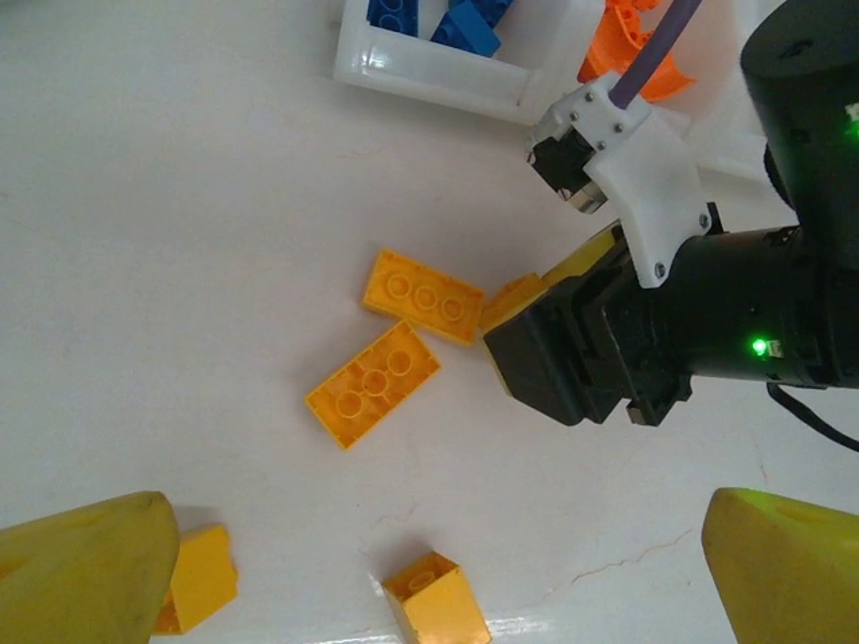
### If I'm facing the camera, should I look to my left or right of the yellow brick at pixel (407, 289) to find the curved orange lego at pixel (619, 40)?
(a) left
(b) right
a

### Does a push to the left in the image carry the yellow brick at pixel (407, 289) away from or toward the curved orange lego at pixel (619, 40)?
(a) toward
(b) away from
b

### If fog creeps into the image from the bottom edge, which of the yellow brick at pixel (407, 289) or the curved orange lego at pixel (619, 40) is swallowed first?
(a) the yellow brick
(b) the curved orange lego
a

